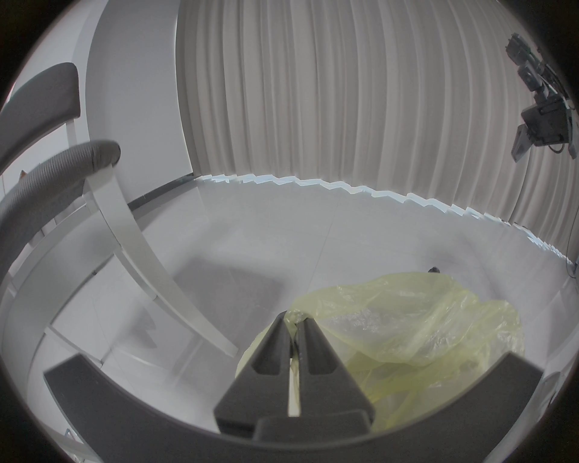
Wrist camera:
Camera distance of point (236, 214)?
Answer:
0.892 m
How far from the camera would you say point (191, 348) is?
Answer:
0.304 m
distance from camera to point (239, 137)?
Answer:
1.270 m
